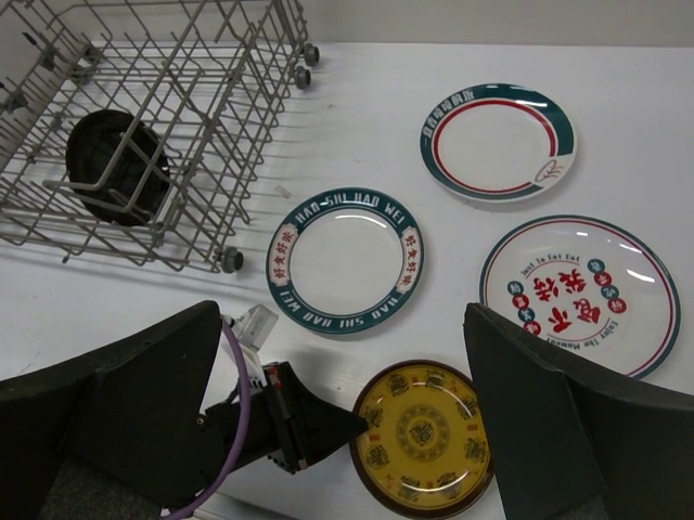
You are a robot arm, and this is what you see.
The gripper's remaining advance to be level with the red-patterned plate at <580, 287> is 7.8 in.
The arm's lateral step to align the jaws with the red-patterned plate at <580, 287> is 10.1 in right.
